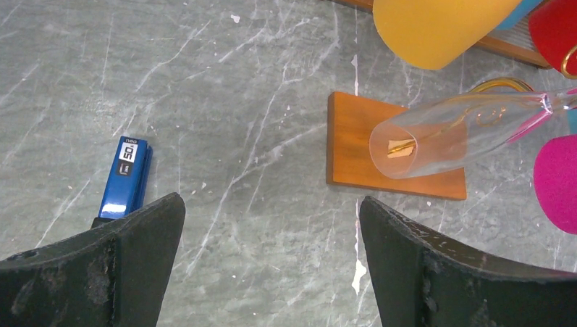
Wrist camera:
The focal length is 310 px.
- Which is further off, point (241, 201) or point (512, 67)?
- point (512, 67)
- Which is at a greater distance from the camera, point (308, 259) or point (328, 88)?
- point (328, 88)
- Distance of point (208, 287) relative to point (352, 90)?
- 31 centimetres
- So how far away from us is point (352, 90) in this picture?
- 44 centimetres
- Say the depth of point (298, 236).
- 36 centimetres
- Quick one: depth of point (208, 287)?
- 32 centimetres
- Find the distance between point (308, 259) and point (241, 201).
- 10 centimetres
